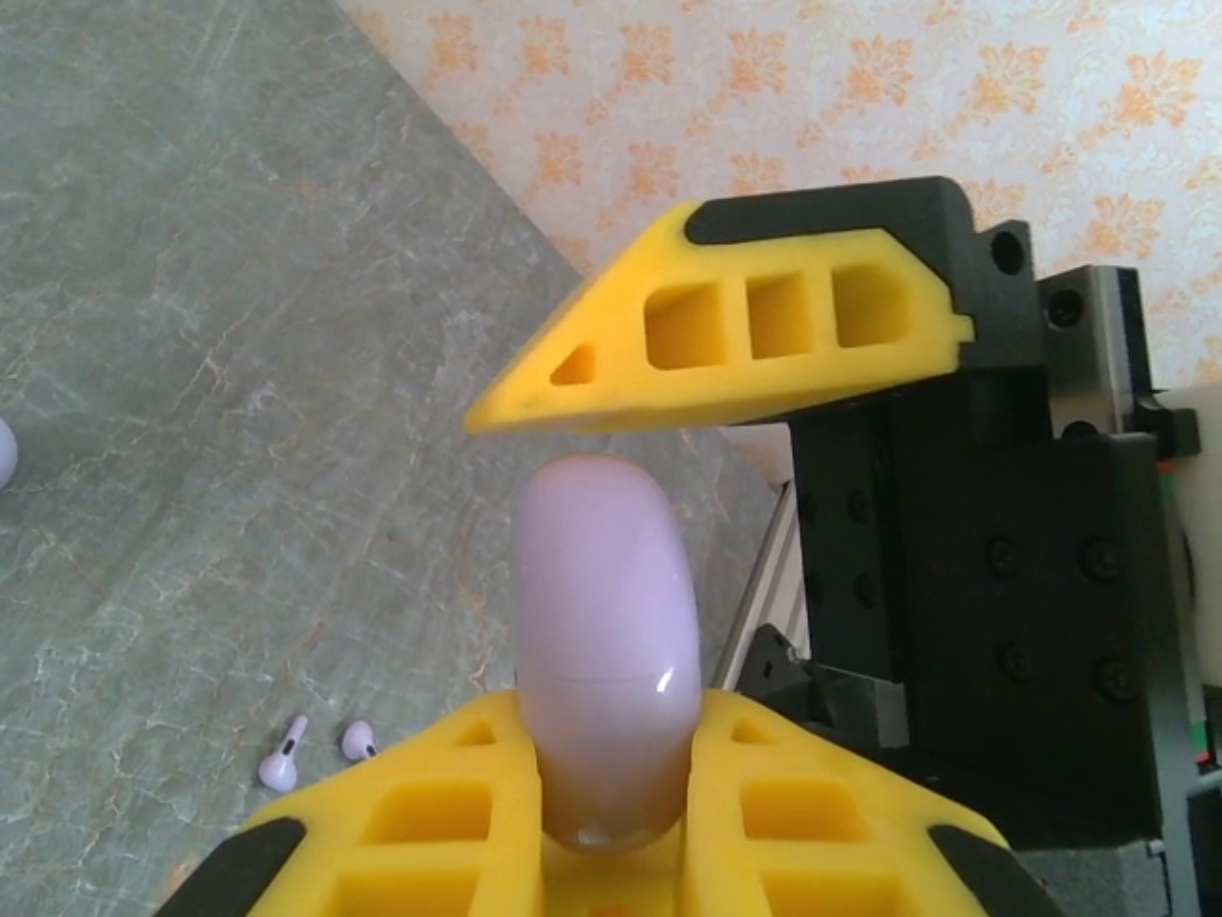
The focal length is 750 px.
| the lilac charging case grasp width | 2 centimeters |
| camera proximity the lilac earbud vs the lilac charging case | the lilac charging case |
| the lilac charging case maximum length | 4 centimeters |
